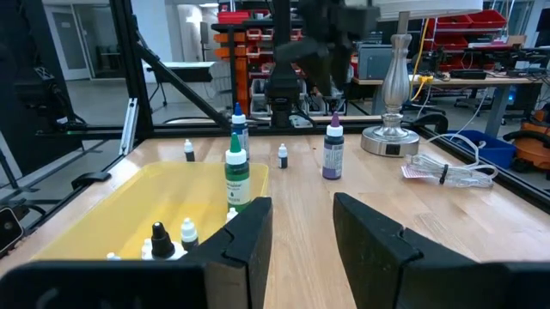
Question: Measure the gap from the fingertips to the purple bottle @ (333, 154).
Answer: Roughly 0.364 m

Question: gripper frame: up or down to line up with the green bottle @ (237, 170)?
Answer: Down

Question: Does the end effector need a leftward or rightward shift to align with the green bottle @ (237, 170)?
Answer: Left

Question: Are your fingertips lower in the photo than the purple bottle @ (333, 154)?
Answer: Yes

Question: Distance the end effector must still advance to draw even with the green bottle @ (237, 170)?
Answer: Roughly 0.238 m

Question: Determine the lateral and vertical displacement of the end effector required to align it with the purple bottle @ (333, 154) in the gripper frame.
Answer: 0.082 m right, 0.105 m down

